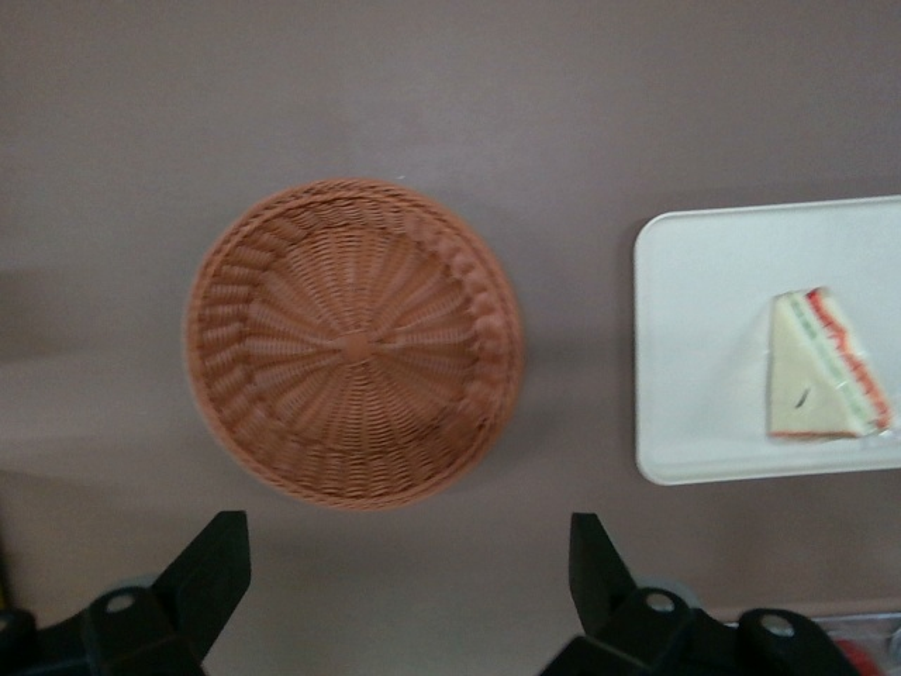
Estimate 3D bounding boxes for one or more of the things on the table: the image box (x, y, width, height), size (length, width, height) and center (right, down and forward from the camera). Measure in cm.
1. brown wicker basket: [186, 179, 338, 331]; [28.1, 28.0, 6.0]; [-8.2, 0.9, 49.6] cm

